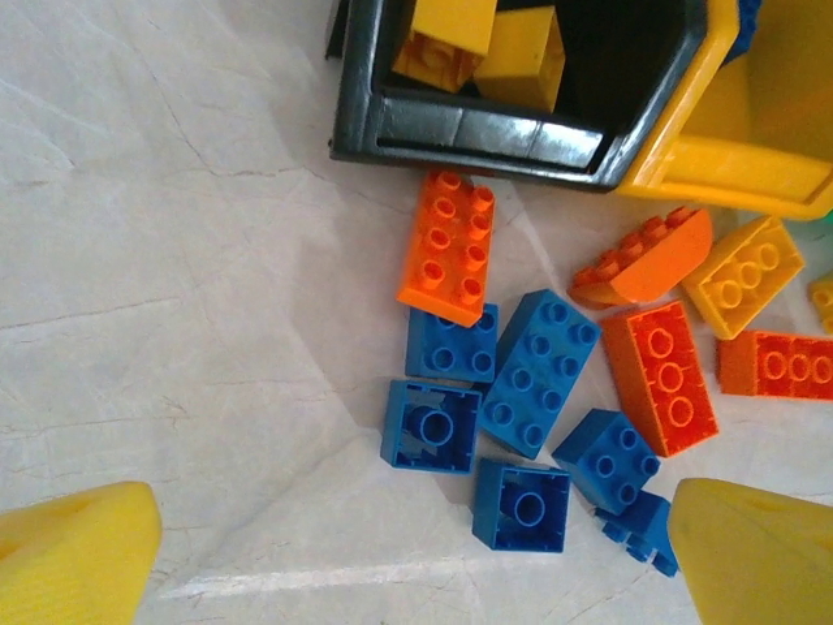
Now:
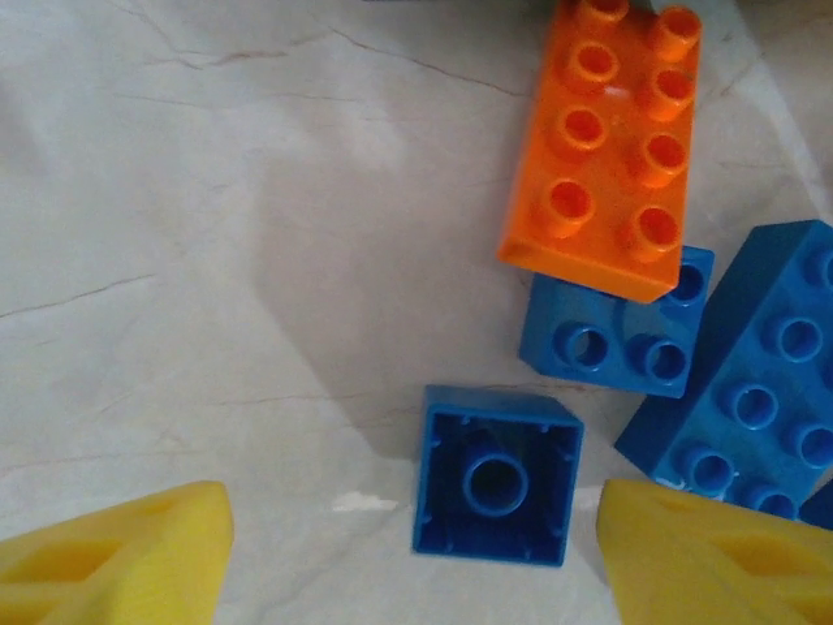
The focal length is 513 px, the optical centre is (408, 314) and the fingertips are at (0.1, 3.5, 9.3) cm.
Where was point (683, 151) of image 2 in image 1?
[485, 254]
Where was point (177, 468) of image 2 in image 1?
[177, 428]
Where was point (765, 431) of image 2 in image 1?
[528, 393]
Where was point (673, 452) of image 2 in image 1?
[485, 406]
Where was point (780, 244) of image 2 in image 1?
[533, 301]
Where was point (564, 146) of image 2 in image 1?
[430, 245]
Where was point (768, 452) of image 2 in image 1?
[530, 403]
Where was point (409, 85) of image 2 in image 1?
[345, 201]
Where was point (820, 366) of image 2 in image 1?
[551, 360]
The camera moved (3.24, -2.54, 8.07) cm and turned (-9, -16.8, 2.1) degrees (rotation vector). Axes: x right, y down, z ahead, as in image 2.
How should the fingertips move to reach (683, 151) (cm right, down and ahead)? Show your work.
Same point in image 1: (485, 254)
Lens distortion: small, but the parallax is too slight for a reliable depth
Depth by eye ≈ 9.4 cm
Right of the camera = (x − centre x) × depth ÷ focal length = (683 − 408) × 9.4 ÷ 513 = 5.0 cm
Down from the camera = (y − centre y) × depth ÷ focal length = (151 − 314) × 9.4 ÷ 513 = -3.0 cm
Offset = (right, down, depth) − fingertips = (5.0, -3.0, 9.4) − (0.1, 3.5, 9.3) = (4.9, -6.5, 0.1) cm
If I closed now, would that point be between the fingertips? no
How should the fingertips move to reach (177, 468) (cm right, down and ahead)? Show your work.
Same point in image 1: (177, 428)
Lens distortion: small
With the camera's turn undone = (177, 428) rotated by (9, 16.8, -2.1) degrees = (347, 344)
Disparity in x = 347 − 177 = 170 px
Pixels from centre = 347 − 408 = -61 px
Depth = (focal length × move right − pixels from centre × move ahead) ÷ disparity = (513 × 3.24 − (-61) × 8.07) ÷ 170 = (1662.12 − (-492.27)) ÷ 170 = 2154.39 ÷ 170 = 12.7 cm
Right of the camera = (x − centre x) × depth ÷ focal length = (177 − 408) × 12.7 ÷ 513 = -5.7 cm
Down from the camera = (y − centre y) × depth ÷ focal length = (468 − 314) × 12.7 ÷ 513 = 3.8 cm
Offset = (right, down, depth) − fingertips = (-5.7, 3.8, 12.7) − (0.1, 3.5, 9.3) = (-5.8, 0.3, 3.4) cm
If I closed now, would that point be between the fingertips? no
